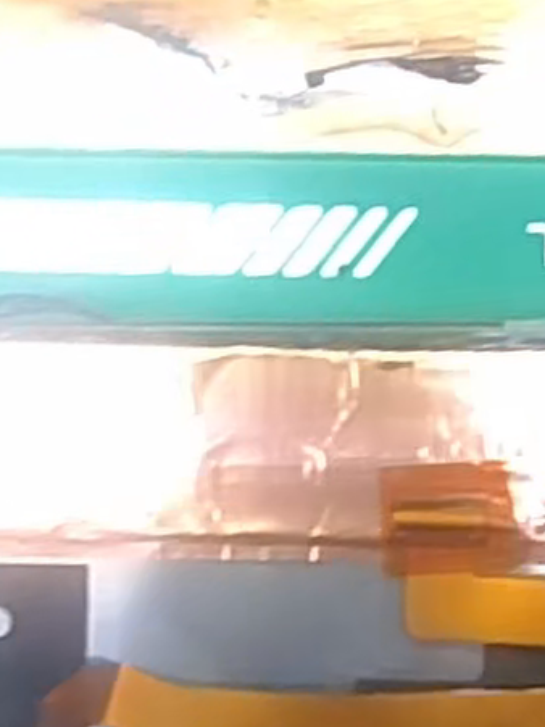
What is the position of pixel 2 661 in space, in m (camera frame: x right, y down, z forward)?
(-0.044, 0.048, 0.198)

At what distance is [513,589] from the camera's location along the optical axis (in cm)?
19.8

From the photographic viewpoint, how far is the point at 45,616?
7.76 inches

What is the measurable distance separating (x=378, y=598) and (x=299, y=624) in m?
0.013

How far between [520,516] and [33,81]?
0.631 ft

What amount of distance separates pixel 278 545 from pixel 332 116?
0.163 metres

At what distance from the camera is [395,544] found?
0.198 m

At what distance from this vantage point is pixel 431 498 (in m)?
0.198

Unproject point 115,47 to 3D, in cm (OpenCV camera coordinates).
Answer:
(-4.3, -8.7, 32.5)

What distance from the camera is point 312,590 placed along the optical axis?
0.198 metres

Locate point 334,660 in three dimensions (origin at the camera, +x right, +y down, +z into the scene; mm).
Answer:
(10, 47, 199)

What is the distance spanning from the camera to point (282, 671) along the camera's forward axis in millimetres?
199

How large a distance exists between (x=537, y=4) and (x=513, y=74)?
0.81 inches

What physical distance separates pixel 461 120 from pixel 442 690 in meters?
0.179

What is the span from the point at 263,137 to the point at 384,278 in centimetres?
10.1

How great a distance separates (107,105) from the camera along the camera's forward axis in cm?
32.3

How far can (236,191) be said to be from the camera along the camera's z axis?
239mm

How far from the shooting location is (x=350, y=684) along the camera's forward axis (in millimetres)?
199
